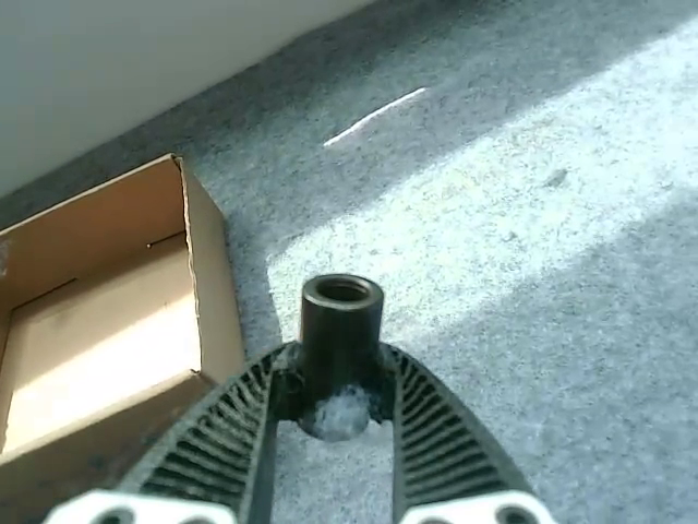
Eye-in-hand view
Question: Could you estimate how far the sleeve near <343, 312> is from the camera? Report lengths in cm. Answer in a sentence.
Answer: The range from the camera to the sleeve near <343, 312> is 10 centimetres.

Question: From the camera's point of view, which is nearer: the surface at <604, 341> or the box near <206, 273>? Answer in a sentence.
Answer: Of the two, the surface at <604, 341> and the box near <206, 273>, the one nearest the camera is the surface at <604, 341>.

Question: Estimate how far from the lens the surface at <331, 72> is. Report lengths in cm. Answer in a sentence.
Answer: By my estimate, the surface at <331, 72> is 39 centimetres from the camera.

Question: depth from camera for the surface at <361, 481>
Report lengths in cm. Answer in a sentence.
Answer: The camera sees the surface at <361, 481> at a depth of 20 centimetres.

Question: Please report the distance between the lens and the surface at <188, 124>. Report lengths in cm. Answer in a sentence.
Answer: Seen from the camera, the surface at <188, 124> lies at a depth of 41 centimetres.

